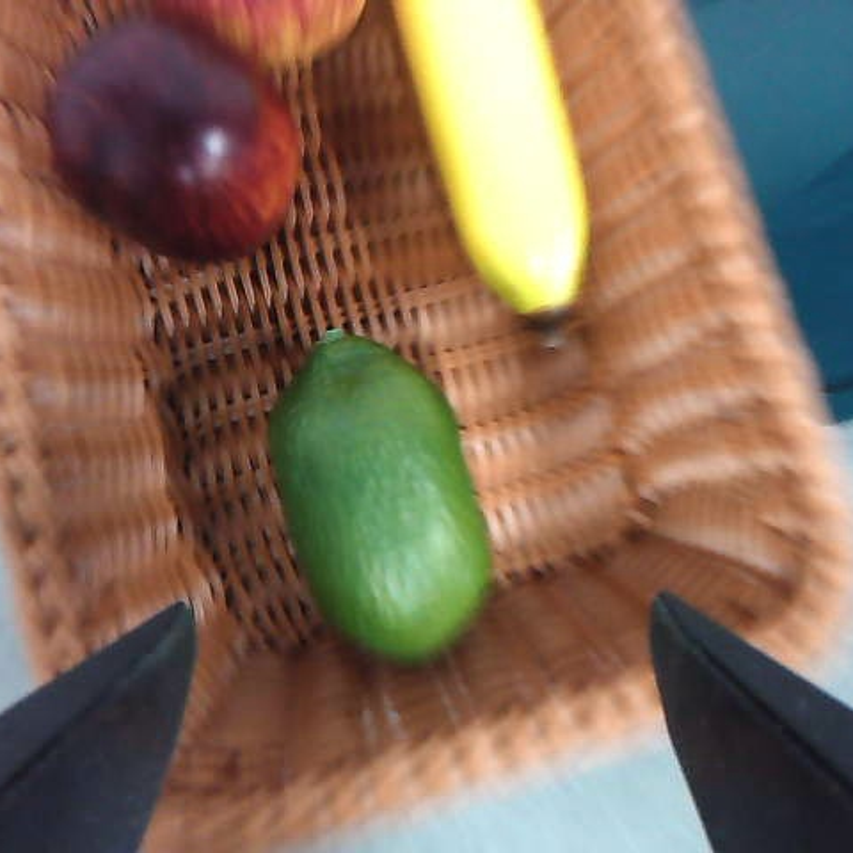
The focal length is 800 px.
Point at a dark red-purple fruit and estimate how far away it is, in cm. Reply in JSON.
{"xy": [176, 146], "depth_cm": 19.5}
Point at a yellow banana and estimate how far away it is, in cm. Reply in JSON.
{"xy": [480, 61], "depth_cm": 22.2}
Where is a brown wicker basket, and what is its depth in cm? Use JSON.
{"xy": [651, 454], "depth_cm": 24.2}
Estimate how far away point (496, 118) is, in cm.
22.1
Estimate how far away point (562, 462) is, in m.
0.25
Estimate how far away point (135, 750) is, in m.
0.10
